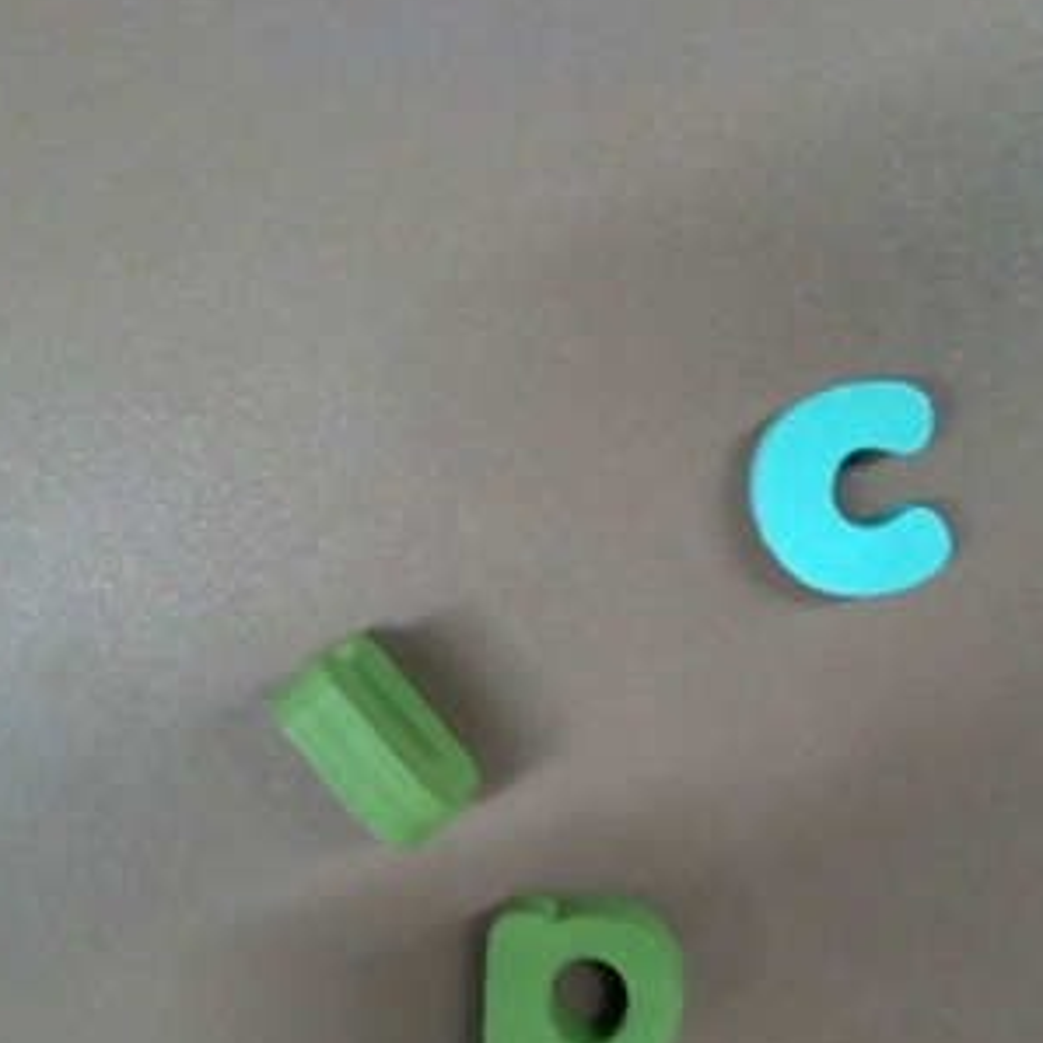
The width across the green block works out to 0.023 m.
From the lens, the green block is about 0.150 m away.
